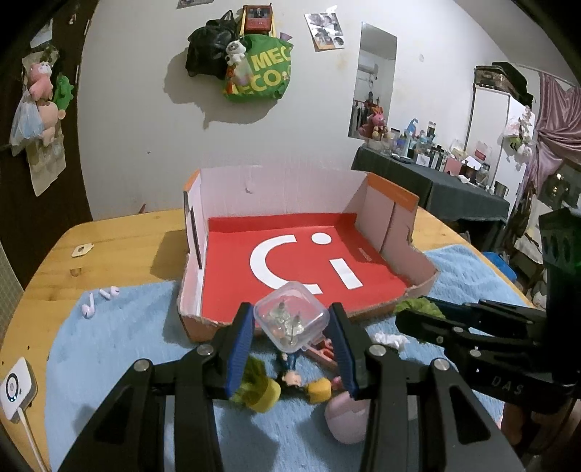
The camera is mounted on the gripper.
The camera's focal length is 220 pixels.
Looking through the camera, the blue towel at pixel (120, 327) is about 181 mm away.
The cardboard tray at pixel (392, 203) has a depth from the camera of 300 mm.
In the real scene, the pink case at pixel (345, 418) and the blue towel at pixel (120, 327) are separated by 235 mm, point to point.
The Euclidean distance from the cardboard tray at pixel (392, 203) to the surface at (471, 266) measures 234 mm.
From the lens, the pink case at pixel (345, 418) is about 124 mm away.
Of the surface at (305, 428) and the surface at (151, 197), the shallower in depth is the surface at (305, 428).
